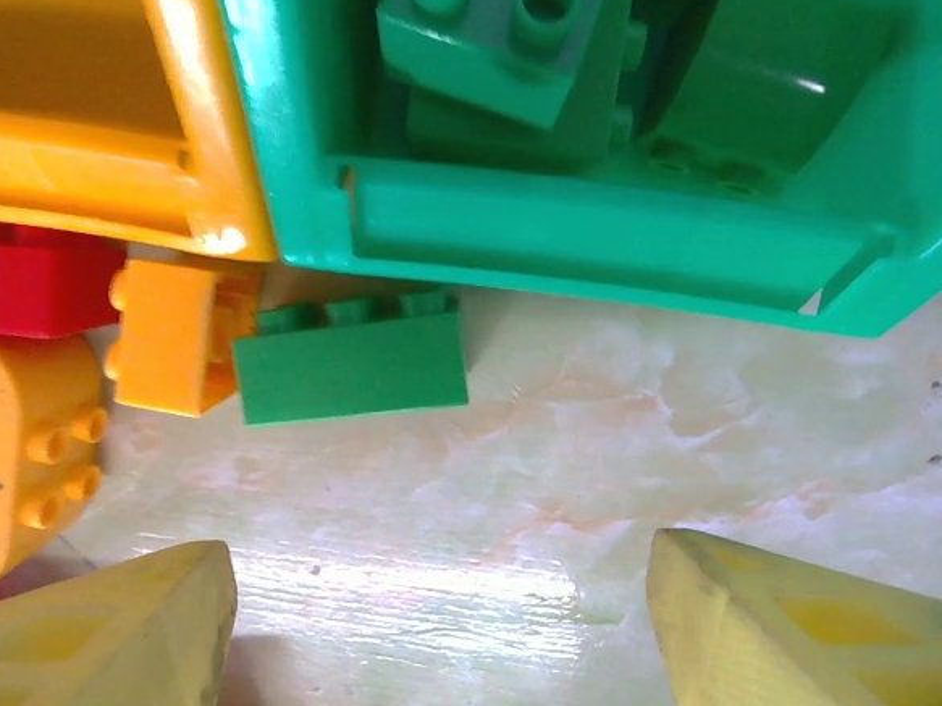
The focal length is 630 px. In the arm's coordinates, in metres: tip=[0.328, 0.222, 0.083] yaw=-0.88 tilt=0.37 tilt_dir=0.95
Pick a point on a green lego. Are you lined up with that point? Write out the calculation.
Green lego: at (369, 354)
Spot straight below the gripper: (464, 438)
Offset right in the picture ≈ -0.018 m
Offset up in the picture ≈ 0.027 m
Picture right, in the arm's axes = (cos(yaw), sin(yaw)) = (cos(-0.88), sin(-0.88)) = (0.637, -0.771)
Picture up, in the arm's axes = (-sin(yaw), cos(yaw)) = (0.771, 0.637)
Move = offset right × picture right + offset up × picture up = -0.018 × (0.637, -0.771) + 0.027 × (0.771, 0.637) = (0.009, 0.031) m
Goal = tip + move = (0.328, 0.222) + (0.009, 0.031) = (0.337, 0.253) m
Length of the move = √(0.009² + 0.031²) = 0.032 m
Lined up (within 0.02 m)? 0.032 ≥ 0.02, so no
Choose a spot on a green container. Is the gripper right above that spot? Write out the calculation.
Green container: at (836, 252)
Spot straight below the gripper: (464, 438)
Offset right in the picture ≈ 0.068 m
Offset up in the picture ≈ 0.045 m
Picture right, in the arm's axes = (cos(yaw), sin(yaw)) = (cos(-0.88), sin(-0.88)) = (0.637, -0.771)
Picture up, in the arm's axes = (-sin(yaw), cos(yaw)) = (0.771, 0.637)
Move = offset right × picture right + offset up × picture up = 0.068 × (0.637, -0.771) + 0.045 × (0.771, 0.637) = (0.078, -0.024) m
Goal = tip + move = (0.328, 0.222) + (0.078, -0.024) = (0.406, 0.198) m
Length of the move = √(0.078² + (-0.024)²) = 0.082 m
Lined up (within 0.02 m)? 0.082 ≥ 0.02, so no
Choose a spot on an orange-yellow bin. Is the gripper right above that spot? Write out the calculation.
Orange-yellow bin: at (54, 141)
Spot straight below the gripper: (464, 438)
Offset right in the picture ≈ -0.073 m
Offset up in the picture ≈ 0.069 m
Picture right, in the arm's axes = (cos(yaw), sin(yaw)) = (cos(-0.88), sin(-0.88)) = (0.637, -0.771)
Picture up, in the arm's axes = (-sin(yaw), cos(yaw)) = (0.771, 0.637)
Move = offset right × picture right + offset up × picture up = -0.073 × (0.637, -0.771) + 0.069 × (0.771, 0.637) = (0.007, 0.100) m
Goal = tip + move = (0.328, 0.222) + (0.007, 0.100) = (0.335, 0.322) m
Length of the move = √(0.007² + 0.100²) = 0.100 m
Lined up (within 0.02 m)? 0.100 ≥ 0.02, so no
